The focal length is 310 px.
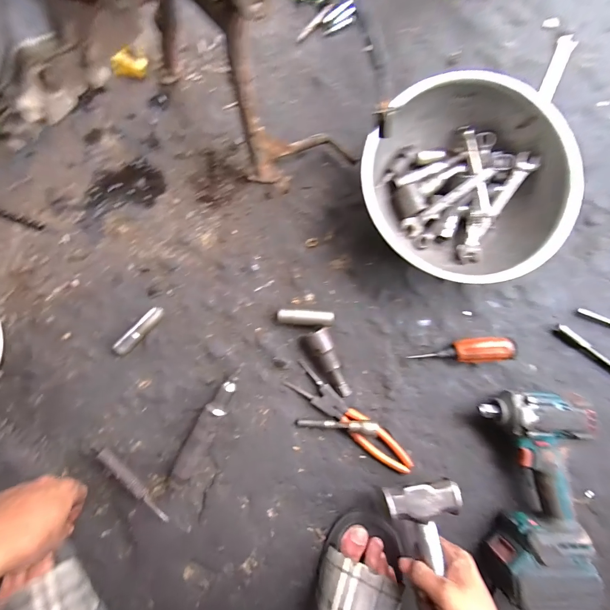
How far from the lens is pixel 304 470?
1.486ft

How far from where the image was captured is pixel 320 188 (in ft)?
1.540

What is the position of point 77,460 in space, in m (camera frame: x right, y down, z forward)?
(-0.327, 0.224, 0.450)

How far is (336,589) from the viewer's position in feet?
1.308

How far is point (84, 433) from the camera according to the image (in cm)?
44.4

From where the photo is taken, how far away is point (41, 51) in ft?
0.649

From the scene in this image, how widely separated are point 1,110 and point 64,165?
305mm

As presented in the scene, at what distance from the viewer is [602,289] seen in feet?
1.544

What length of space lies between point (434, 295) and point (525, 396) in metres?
0.176

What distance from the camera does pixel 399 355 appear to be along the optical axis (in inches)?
18.29

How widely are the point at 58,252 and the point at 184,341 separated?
22.2 centimetres

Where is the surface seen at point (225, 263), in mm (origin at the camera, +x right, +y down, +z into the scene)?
(-118, -62, 465)

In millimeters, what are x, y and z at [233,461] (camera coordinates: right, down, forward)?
(-102, 225, 449)

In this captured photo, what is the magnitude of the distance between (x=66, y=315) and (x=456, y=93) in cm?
61.0

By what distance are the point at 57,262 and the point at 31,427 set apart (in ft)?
0.787

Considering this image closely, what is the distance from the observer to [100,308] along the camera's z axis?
45.5 cm

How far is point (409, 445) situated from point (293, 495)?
0.600 ft

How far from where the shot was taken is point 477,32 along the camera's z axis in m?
0.480

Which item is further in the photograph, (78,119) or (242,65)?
(78,119)

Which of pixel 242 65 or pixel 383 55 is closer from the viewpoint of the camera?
pixel 242 65

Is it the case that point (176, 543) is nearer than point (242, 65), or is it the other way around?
point (242, 65)
